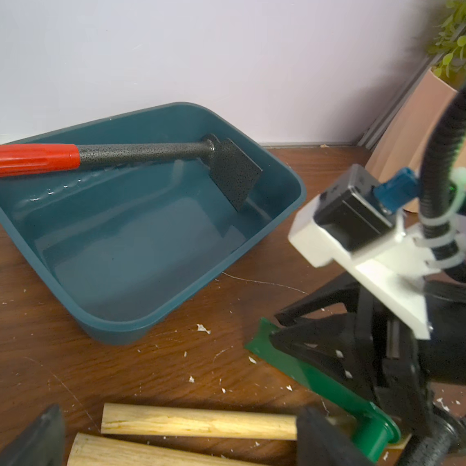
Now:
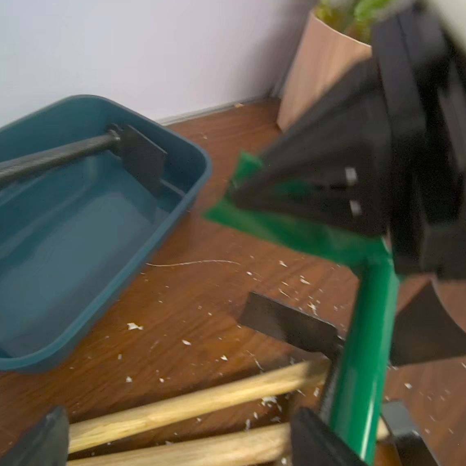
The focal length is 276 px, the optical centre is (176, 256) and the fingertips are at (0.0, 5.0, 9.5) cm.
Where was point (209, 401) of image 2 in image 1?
[276, 427]
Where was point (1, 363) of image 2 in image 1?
[94, 321]
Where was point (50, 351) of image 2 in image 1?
[137, 326]
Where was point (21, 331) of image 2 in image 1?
[102, 301]
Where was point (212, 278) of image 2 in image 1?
[284, 304]
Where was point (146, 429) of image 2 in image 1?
[206, 434]
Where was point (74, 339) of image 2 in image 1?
[154, 323]
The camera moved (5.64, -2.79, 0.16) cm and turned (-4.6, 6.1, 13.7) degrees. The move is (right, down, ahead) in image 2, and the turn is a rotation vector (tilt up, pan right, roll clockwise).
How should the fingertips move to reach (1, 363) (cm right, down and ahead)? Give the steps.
In image 1: (94, 321)
Lens distortion: small
Without the rotation = (94, 321) rotated by (4.6, -6.1, -13.7) degrees = (79, 321)
Parallax in x = 79 − 1 = 78 px
Pixels from centre = 79 − 176 = -97 px
Depth = (focal length × move right − pixels from centre × move ahead) / parallax = (276 × 5.64 − (-97) × 0.16) / 78 = (1556.64 − (-15.52)) / 78 = 1572.16 / 78 = 20.2 cm
Right of the camera ≈ -12.9 cm
Down from the camera ≈ 7.3 cm
Offset = (right, down, depth) − fingertips = (-12.9, 7.3, 20.2) − (0.0, 5.0, 9.5) = (-12.9, 2.3, 10.7) cm
Between the fingers? no
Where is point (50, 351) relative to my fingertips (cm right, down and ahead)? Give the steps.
In image 1: (137, 326)
Lens distortion: small
Without the rotation = (137, 326) rotated by (4.6, -6.1, -13.7) degrees = (123, 315)
Parallax in x = 123 − 50 = 73 px
Pixels from centre = 123 − 176 = -53 px
Depth = (focal length × move right − pixels from centre × move ahead) / parallax = (276 × 5.64 − (-53) × 0.16) / 73 = (1556.64 − (-8.48)) / 73 = 1565.12 / 73 = 21.4 cm
Right of the camera ≈ -9.8 cm
Down from the camera ≈ 6.9 cm
Offset = (right, down, depth) − fingertips = (-9.8, 6.9, 21.4) − (0.0, 5.0, 9.5) = (-9.8, 1.9, 11.9) cm
Between the fingers? no
